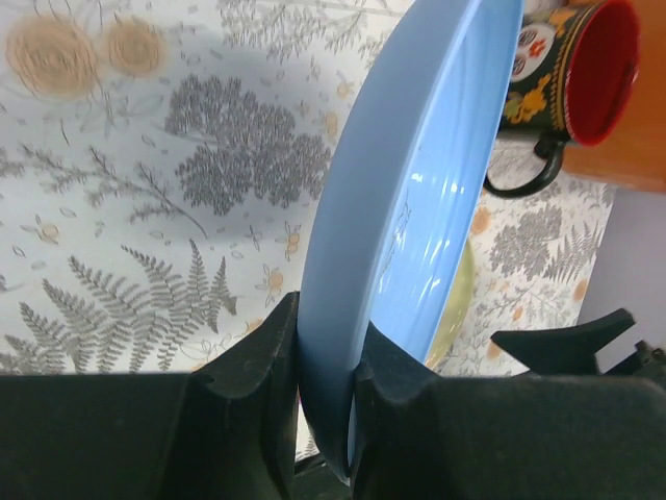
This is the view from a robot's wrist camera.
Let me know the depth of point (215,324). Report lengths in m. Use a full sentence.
In camera coordinates, point (215,324) has a depth of 0.31 metres.

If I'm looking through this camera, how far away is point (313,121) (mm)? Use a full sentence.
Seen from the camera, point (313,121) lies at a depth of 305 millimetres.

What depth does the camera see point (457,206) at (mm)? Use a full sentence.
Point (457,206) has a depth from the camera of 232 millimetres.

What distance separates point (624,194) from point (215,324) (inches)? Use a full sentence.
Point (624,194) and point (215,324) sit about 26 inches from each other.

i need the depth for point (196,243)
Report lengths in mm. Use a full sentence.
From where the picture was taken, point (196,243) is about 283 millimetres away.

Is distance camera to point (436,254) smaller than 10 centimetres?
no

